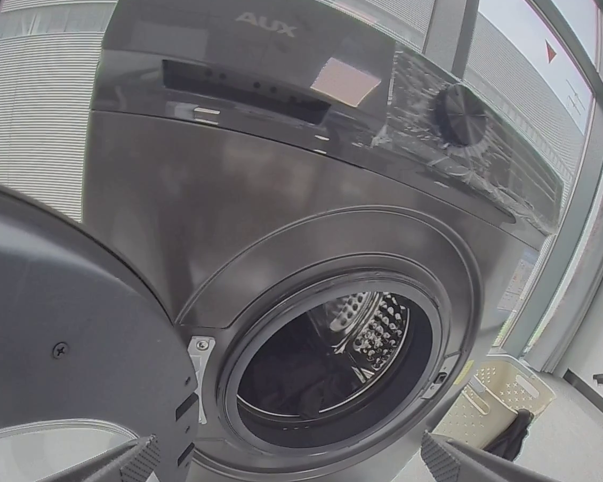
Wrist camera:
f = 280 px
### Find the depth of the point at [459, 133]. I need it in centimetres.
Roughly 23.1 centimetres from the viewpoint.

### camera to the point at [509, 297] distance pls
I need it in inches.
Close to 14.8 inches.

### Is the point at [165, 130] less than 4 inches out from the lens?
No

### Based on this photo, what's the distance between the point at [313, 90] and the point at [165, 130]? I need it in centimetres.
Straight line: 10.6 centimetres.

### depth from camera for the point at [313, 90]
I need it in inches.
About 7.6 inches.

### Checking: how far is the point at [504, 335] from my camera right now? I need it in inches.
65.3 inches from the camera.

